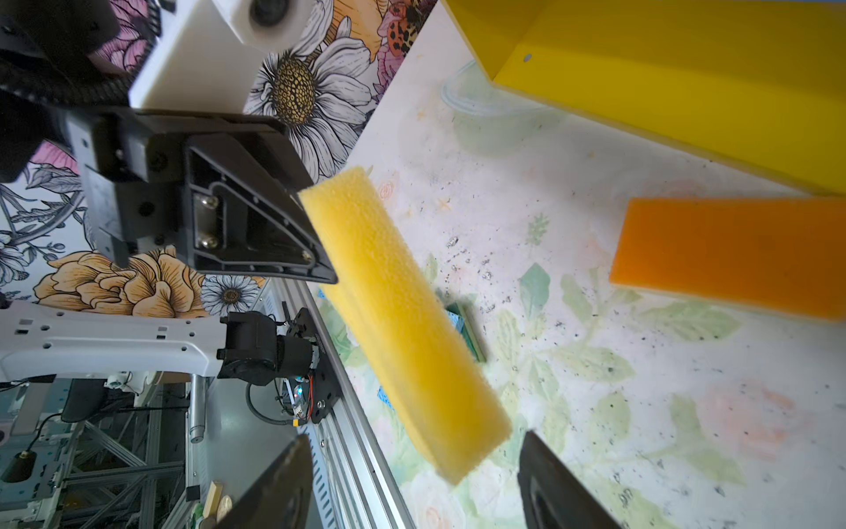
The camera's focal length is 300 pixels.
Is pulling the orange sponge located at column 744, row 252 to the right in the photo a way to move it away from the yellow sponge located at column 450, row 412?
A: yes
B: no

A

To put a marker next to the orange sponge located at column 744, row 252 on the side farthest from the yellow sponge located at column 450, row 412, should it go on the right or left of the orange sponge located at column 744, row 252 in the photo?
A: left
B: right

B

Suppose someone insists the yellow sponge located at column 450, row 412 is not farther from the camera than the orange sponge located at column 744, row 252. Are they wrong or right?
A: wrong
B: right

B

